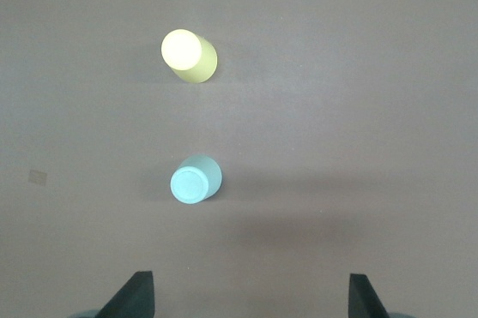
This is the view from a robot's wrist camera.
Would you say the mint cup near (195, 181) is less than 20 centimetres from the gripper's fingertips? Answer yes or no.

no

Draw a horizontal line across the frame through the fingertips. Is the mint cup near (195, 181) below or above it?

above

